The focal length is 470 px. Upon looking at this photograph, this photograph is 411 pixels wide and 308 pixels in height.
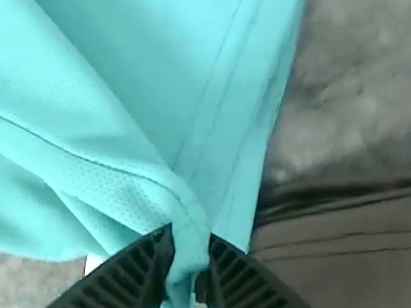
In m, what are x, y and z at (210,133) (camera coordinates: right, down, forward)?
(0.002, -0.007, 0.162)

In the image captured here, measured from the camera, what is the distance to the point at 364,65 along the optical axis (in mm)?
187

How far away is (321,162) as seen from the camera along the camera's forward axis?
0.657 ft

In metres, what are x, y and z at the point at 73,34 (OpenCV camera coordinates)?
(-0.046, -0.042, 0.167)

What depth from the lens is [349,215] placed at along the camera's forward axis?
0.176 metres

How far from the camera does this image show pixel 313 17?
18.2cm

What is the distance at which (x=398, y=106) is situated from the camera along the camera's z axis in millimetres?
192

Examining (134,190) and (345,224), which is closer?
(134,190)

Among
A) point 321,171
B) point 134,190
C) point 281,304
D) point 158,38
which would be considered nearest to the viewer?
point 281,304

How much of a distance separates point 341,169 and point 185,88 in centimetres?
8.1

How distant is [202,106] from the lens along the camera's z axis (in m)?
0.163

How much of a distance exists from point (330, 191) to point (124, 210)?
0.096 meters

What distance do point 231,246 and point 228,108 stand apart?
0.185ft

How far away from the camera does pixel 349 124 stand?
0.195 metres

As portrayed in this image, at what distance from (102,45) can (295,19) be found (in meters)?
0.067

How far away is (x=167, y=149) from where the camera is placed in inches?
6.38

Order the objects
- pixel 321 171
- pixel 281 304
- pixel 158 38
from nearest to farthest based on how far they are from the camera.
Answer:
pixel 281 304 → pixel 158 38 → pixel 321 171

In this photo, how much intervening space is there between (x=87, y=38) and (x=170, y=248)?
84 mm

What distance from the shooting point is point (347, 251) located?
0.598ft

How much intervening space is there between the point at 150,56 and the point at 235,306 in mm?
96

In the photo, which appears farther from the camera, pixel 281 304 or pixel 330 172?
pixel 330 172

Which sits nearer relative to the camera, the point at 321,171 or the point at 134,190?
the point at 134,190

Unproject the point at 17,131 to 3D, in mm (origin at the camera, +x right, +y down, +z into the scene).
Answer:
(-55, -7, 140)
